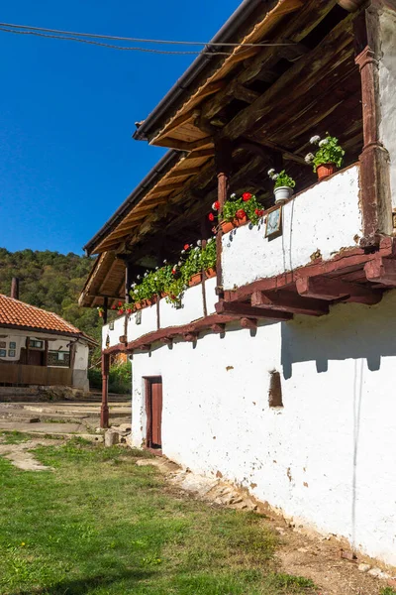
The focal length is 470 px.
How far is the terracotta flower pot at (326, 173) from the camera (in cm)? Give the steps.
Endpoints: (316, 174), (335, 166)
True size: about 20.5 cm
Apparent size = sqrt((335 - 316)^2 + (174 - 166)^2) = 21 px
Depth = focal length * true size / apparent size = 470 * 20.5 / 21 = 458.8 cm
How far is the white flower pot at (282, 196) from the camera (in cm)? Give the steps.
Endpoints: (273, 191), (293, 191)
True size: about 22.5 cm
Apparent size = 293 - 273 = 20 px
Depth = focal length * true size / apparent size = 470 * 22.5 / 20 = 528.8 cm
